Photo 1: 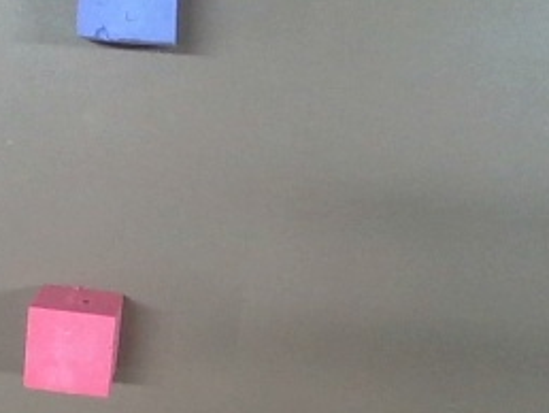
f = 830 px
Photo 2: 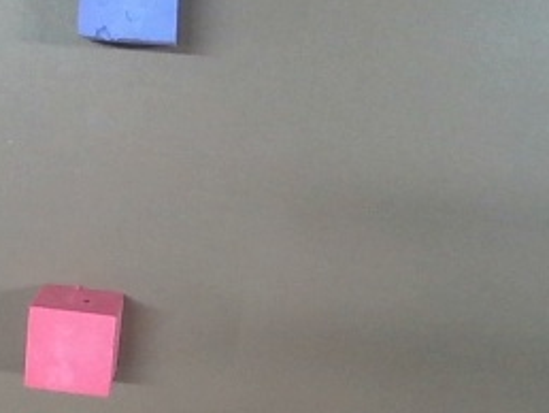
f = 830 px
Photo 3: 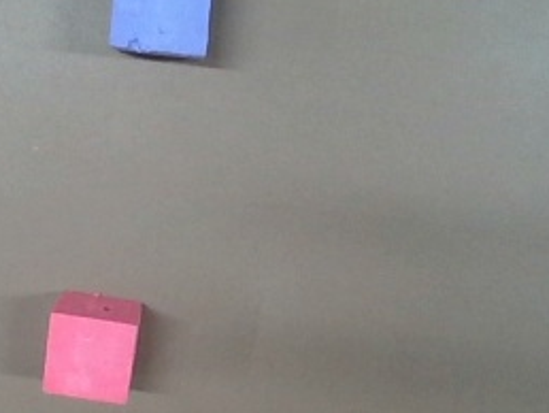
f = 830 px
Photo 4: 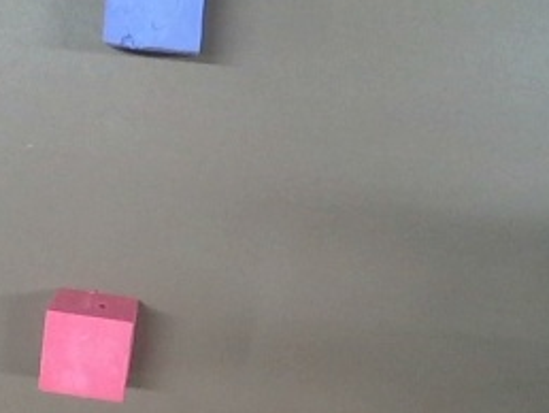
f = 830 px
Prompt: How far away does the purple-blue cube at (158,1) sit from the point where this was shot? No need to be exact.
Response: Estimated at 51 cm.

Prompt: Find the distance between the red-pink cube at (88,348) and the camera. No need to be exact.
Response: Depth: 57 cm.

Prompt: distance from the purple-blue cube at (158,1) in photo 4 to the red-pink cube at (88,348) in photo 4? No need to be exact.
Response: Straight line: 23 cm.

